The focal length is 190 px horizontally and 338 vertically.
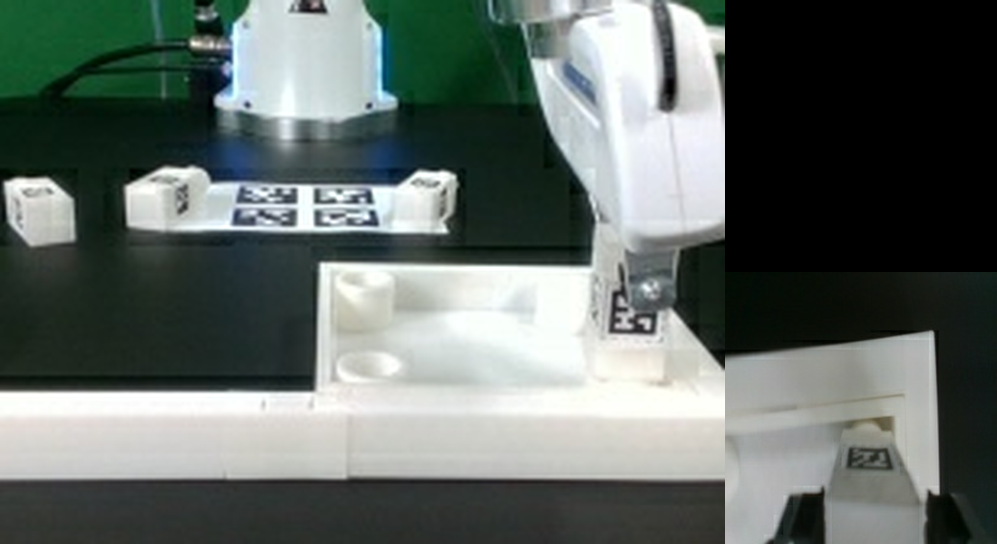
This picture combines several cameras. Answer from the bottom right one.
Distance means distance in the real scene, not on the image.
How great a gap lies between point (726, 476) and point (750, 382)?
0.168 feet

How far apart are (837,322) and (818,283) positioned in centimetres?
2.1

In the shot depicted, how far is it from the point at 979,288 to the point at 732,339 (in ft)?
0.610

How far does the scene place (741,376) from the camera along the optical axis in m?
0.122

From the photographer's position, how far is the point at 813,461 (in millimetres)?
149

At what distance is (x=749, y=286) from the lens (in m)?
0.142

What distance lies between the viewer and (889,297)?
144 millimetres

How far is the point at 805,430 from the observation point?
0.147 metres

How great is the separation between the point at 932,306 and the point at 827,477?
10.8cm

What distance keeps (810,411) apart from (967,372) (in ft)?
0.384

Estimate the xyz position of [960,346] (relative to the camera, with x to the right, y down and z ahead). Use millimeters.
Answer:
(74, -25, 146)

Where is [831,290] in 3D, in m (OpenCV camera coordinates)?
(-0.024, -0.048, 0.143)

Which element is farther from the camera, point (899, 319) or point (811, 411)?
point (899, 319)

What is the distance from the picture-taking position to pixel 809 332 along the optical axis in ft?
0.473

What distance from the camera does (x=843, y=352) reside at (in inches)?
4.75

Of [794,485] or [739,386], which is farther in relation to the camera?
[794,485]

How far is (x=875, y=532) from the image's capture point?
60mm

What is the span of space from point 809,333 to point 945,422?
111mm

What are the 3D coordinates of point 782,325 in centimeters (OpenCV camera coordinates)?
(-6.0, -3.4, 14.4)

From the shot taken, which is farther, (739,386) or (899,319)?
(899,319)

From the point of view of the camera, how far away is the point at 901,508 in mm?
60
